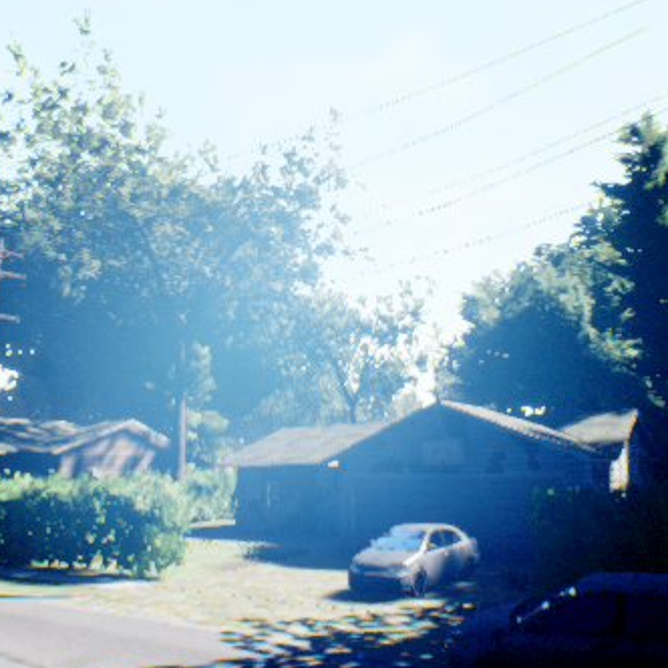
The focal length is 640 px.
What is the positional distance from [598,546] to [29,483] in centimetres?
2076

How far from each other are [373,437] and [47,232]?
57.1 meters

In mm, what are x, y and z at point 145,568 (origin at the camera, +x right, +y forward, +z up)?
(-6005, 21746, -7234)

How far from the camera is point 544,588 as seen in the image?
14969mm

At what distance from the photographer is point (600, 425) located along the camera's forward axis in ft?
102

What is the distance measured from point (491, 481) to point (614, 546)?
11.5 metres

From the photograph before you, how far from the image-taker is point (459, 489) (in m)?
26.5

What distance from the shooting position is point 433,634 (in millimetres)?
14294

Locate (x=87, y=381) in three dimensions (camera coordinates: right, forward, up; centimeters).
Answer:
(-2734, 7225, -481)

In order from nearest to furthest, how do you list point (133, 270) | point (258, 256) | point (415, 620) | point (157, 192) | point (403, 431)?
point (415, 620)
point (403, 431)
point (157, 192)
point (258, 256)
point (133, 270)

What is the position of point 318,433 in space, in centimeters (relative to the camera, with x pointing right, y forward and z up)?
(-96, 4033, -571)

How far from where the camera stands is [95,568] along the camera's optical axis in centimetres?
2447

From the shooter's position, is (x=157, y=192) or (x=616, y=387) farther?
(x=616, y=387)

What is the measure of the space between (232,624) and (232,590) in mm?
4571

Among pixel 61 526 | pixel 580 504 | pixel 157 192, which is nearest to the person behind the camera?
pixel 580 504

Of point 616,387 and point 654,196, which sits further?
point 616,387

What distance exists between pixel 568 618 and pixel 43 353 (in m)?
70.0

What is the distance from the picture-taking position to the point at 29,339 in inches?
3112

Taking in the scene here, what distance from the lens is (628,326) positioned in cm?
3912

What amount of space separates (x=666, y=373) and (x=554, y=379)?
17.4 m

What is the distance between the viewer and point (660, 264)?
40.1 metres

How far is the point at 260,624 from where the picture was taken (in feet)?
50.3

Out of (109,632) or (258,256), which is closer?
(109,632)
